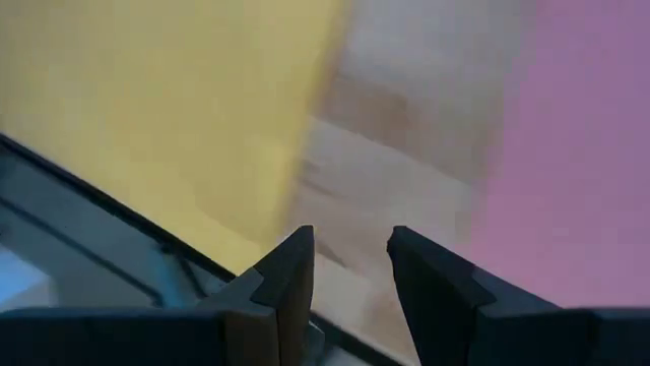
Euclidean distance point x=620, y=197 to point x=394, y=122 (cm): 10.6
range to point x=453, y=54 (cm): 15.1
3D distance between point x=420, y=132 and point x=462, y=74 (cm): 3.3
est. distance point x=371, y=178 to point x=572, y=231 (cm): 10.2
point x=371, y=178 distance from lens (cm): 18.8
estimated depth of point x=462, y=74 (cm): 15.2
